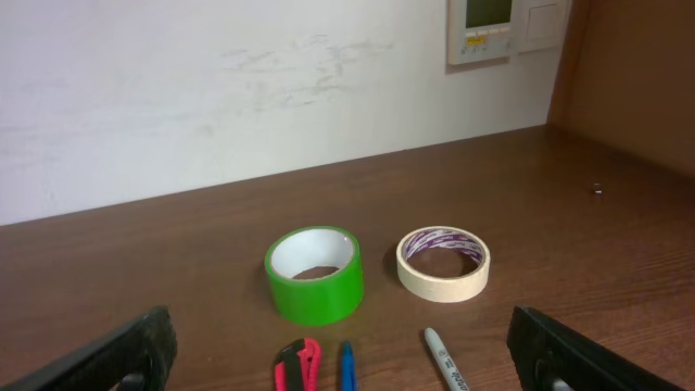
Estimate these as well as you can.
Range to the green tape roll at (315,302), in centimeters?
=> around 30.6 cm
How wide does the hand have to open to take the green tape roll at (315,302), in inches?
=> around 3.3 in
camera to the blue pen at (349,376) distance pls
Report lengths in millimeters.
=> around 262 mm
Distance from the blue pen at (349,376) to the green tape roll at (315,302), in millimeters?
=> around 67 mm
